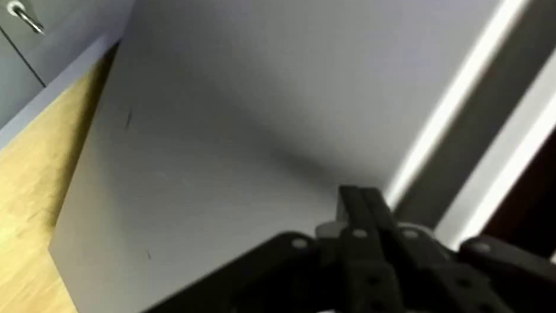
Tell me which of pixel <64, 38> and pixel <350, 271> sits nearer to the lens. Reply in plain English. Pixel <350, 271>, by the look of it.
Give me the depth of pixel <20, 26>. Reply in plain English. Around 36.0 centimetres.
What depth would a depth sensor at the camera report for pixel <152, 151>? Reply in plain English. Somewhere near 29.3 centimetres.
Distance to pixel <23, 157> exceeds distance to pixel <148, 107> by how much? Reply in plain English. 7.9 centimetres farther.
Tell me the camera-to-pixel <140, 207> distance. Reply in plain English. The camera is 30.0 centimetres from pixel <140, 207>.
